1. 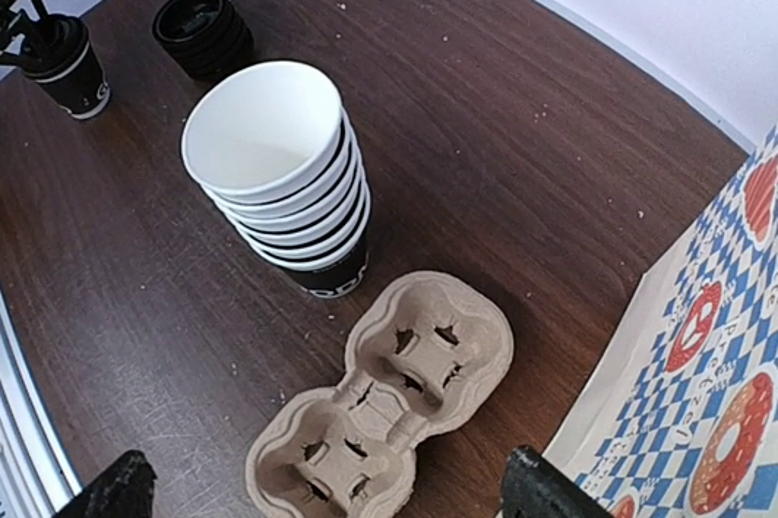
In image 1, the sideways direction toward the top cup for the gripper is left.
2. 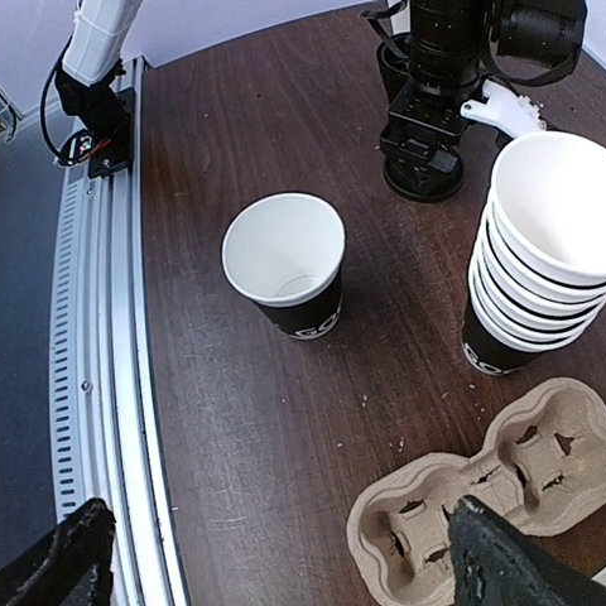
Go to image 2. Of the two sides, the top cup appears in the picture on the right.
